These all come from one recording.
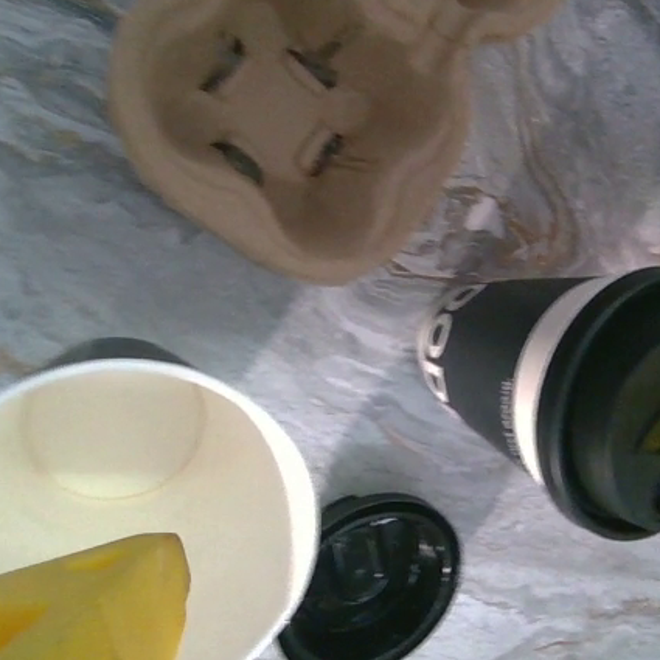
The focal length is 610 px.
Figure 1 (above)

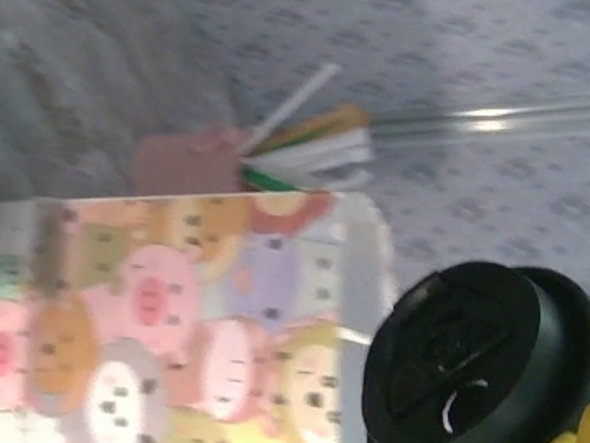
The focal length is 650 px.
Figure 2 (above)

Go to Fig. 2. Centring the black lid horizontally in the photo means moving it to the left.
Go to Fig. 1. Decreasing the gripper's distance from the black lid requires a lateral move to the right.
